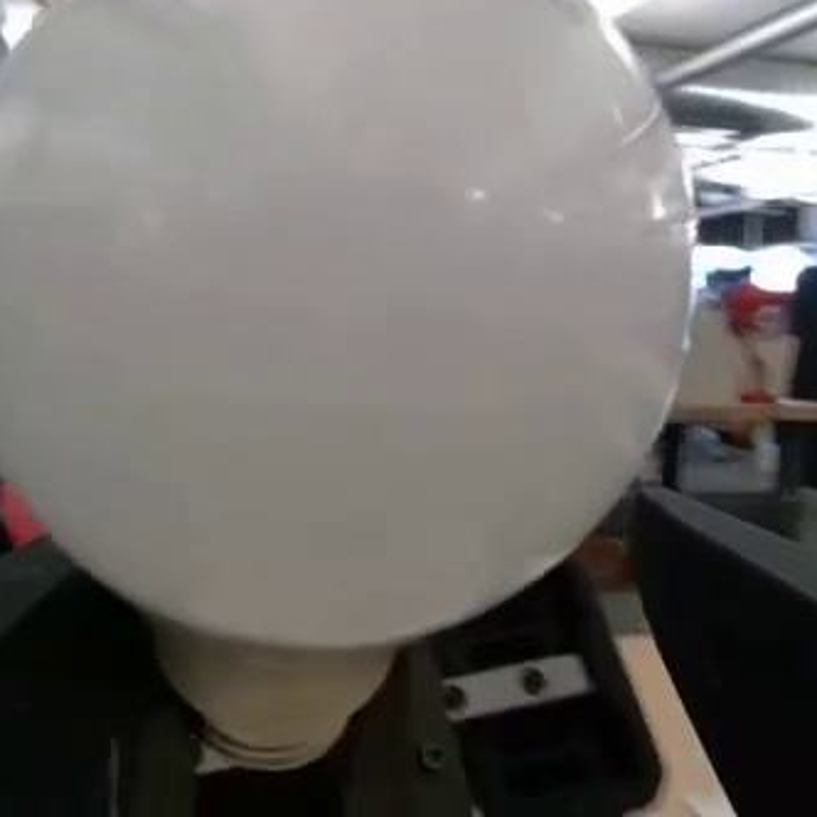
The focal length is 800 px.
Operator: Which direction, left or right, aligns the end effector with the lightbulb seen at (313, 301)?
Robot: Left.
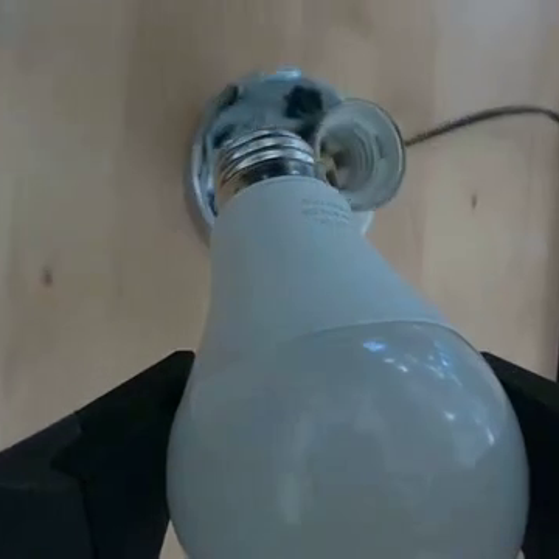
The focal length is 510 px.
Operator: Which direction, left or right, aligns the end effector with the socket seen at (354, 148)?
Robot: Right.
